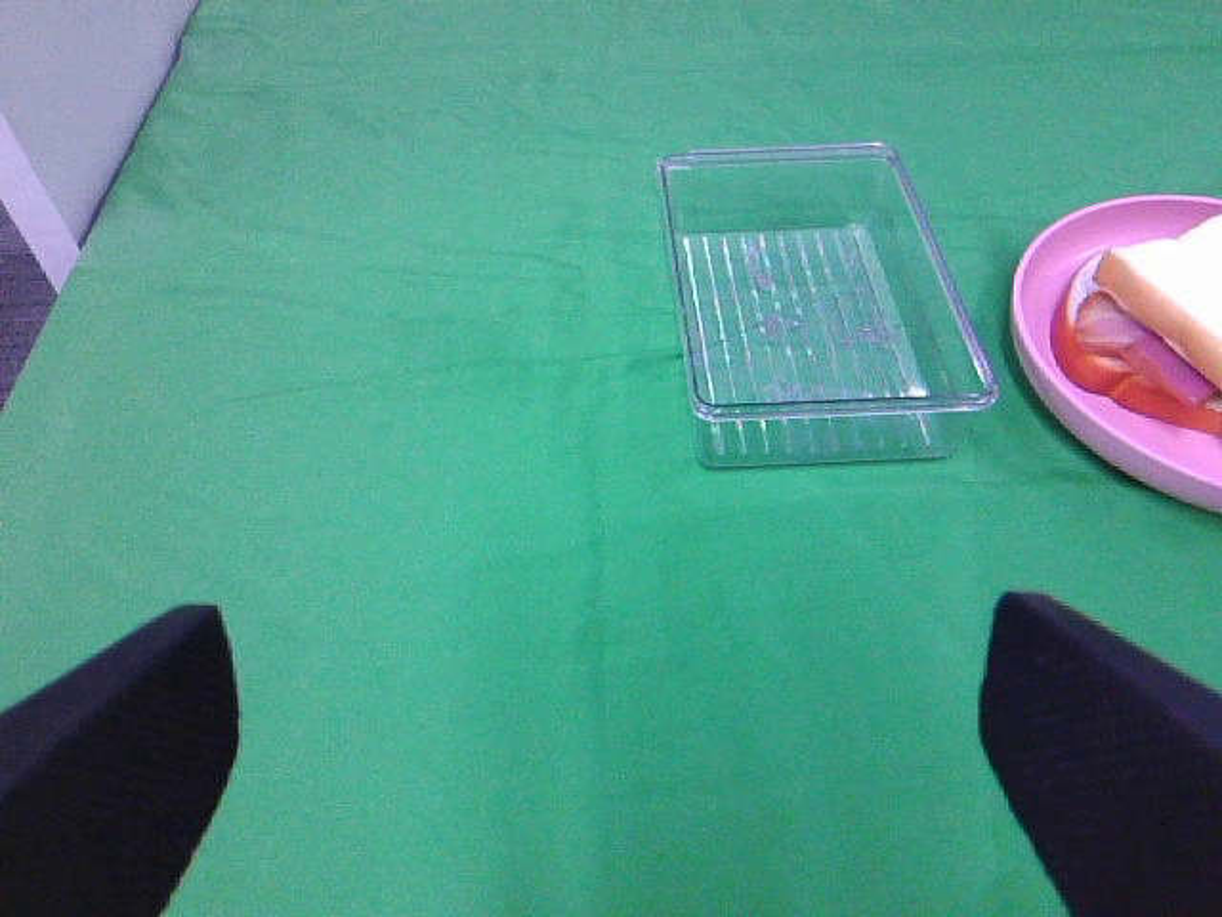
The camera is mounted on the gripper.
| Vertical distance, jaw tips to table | 24.3 centimetres |
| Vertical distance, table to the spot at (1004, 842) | 0.0 centimetres |
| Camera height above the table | 35.6 centimetres |
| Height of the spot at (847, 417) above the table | 2.4 centimetres |
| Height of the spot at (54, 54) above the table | 7.2 centimetres |
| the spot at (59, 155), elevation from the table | 3.3 centimetres |
